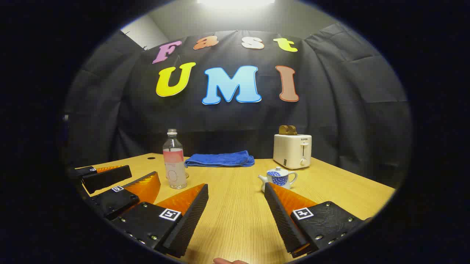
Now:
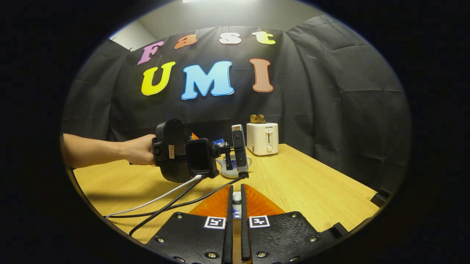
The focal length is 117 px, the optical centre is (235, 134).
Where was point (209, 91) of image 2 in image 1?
[234, 96]
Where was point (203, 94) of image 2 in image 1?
[227, 99]
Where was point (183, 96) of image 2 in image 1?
[205, 101]
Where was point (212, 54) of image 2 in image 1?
[235, 58]
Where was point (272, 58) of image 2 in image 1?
[296, 66]
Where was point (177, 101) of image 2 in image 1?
[197, 106]
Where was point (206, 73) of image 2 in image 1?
[231, 77]
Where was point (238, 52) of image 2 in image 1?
[263, 58]
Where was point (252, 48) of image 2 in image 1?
[276, 55]
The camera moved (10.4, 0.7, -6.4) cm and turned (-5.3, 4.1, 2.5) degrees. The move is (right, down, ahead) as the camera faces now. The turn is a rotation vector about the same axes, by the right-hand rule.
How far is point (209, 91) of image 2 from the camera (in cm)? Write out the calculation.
Match in image 1: (234, 96)
Lens distortion: too large to triangulate
Depth by eye ≈ 69.9 cm
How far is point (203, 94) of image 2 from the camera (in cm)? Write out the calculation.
Match in image 1: (227, 99)
Lens distortion: too large to triangulate
Depth by eye ≈ 69.8 cm
